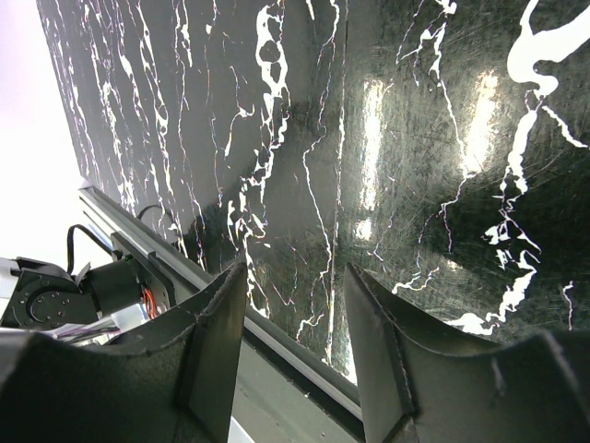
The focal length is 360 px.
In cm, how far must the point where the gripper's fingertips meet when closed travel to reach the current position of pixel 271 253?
9.4

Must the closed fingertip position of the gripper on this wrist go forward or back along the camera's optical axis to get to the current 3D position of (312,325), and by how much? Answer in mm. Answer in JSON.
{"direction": "forward", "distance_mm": 81}

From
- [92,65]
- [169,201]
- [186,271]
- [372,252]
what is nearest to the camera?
[372,252]

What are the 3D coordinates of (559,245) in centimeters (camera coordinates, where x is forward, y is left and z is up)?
(11.5, -8.4, -0.7)

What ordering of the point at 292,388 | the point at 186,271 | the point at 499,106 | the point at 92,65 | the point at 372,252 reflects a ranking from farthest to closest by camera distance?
1. the point at 92,65
2. the point at 186,271
3. the point at 292,388
4. the point at 372,252
5. the point at 499,106

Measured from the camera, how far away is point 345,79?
159mm

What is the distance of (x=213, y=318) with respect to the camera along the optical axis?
0.092 m

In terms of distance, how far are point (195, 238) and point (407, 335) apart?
27.9 centimetres

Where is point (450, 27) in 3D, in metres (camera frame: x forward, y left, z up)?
(0.121, -0.051, 0.067)

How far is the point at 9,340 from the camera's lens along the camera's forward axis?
0.035 meters

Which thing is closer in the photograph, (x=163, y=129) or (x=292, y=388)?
(x=292, y=388)

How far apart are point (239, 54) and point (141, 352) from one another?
0.191 m

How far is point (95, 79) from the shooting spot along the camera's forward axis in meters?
0.417

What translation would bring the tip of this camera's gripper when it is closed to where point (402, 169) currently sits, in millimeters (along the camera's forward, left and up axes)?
(1, -45, 43)

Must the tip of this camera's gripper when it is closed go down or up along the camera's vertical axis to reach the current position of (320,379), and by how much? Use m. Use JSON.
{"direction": "down", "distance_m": 0.086}

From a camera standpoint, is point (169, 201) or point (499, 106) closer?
point (499, 106)

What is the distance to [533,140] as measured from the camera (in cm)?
11.2

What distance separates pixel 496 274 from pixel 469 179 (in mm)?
37

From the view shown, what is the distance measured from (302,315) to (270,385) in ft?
0.317

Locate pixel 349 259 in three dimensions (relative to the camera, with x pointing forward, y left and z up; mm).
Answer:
(188, -27, -18)

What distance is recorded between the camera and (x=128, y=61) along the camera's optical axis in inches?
13.04

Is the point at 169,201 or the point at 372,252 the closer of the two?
the point at 372,252

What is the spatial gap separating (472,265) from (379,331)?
0.071m

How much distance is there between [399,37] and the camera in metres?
0.135

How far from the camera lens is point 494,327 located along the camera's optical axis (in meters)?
0.139

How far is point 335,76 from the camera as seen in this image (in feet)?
0.533

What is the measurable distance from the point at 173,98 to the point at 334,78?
0.559 feet
